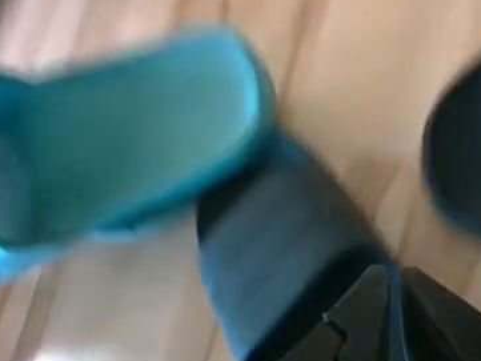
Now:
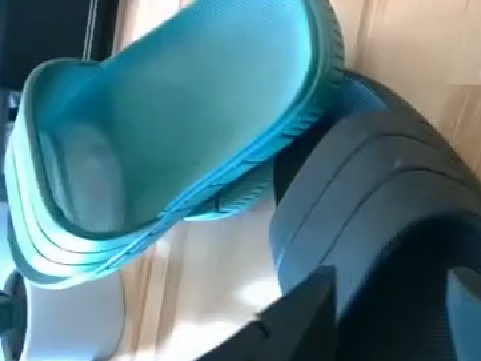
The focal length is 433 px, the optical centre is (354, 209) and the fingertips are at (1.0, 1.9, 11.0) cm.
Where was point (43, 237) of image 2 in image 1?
out of view
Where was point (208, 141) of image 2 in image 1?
[138, 171]
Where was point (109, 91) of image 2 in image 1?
[32, 109]
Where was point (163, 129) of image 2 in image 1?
[85, 158]
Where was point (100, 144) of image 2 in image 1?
[4, 157]
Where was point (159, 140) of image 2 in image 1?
[79, 168]
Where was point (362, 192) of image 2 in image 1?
[300, 223]
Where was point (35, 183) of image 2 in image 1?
out of view
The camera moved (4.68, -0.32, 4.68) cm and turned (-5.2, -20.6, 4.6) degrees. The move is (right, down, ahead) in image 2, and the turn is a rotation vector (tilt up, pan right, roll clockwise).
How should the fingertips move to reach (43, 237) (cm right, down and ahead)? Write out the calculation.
In image 1: out of view, so can't triangulate
Estimated depth ≈ 20.2 cm
Right of the camera ≈ -14.7 cm
Down from the camera ≈ 1.3 cm
Offset = (right, down, depth) − fingertips = (-14.7, 1.3, 20.2) − (1.0, 1.9, 11.0) = (-15.7, -0.6, 9.2) cm
Between the fingers? no
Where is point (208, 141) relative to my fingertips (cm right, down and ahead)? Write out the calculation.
In image 1: (138, 171)
Lens distortion: small
With the camera's turn undone = (138, 171) rotated by (5.2, 20.6, -4.6) degrees = (304, 147)
Shift in x = 304 − 208 = 96 px
Pixels from centre = 304 − 354 = -50 px
Depth = (focal length × move right − pixels from centre × move ahead) / shift = (433 × 4.68 − (-50) × 4.68) / 96 = (2026.44 − (-234)) / 96 = 2260.44 / 96 = 23.5 cm
Right of the camera = (x − centre x) × depth / focal length = (208 − 354) × 23.5 / 433 = -7.9 cm
Down from the camera = (y − centre y) × depth / focal length = (141 − 209) × 23.5 / 433 = -3.7 cm
Offset = (right, down, depth) − fingertips = (-7.9, -3.7, 23.5) − (1.0, 1.9, 11.0) = (-8.9, -5.6, 12.5) cm
Between the fingers? no
